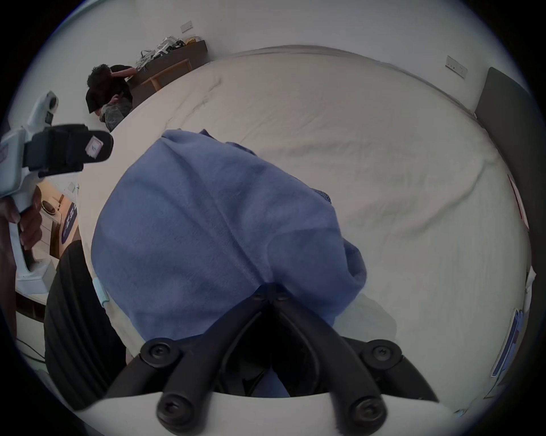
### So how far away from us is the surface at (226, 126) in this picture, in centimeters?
Somewhere near 21.5 centimeters.

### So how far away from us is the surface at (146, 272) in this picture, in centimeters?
Somewhere near 11.8 centimeters.

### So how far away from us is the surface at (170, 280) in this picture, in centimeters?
Somewhere near 11.8 centimeters.

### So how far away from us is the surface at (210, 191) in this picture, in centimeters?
Somewhere near 13.0 centimeters.

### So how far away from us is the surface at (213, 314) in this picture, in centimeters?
Somewhere near 11.3 centimeters.

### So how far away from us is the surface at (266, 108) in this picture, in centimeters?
Somewhere near 22.8 centimeters.

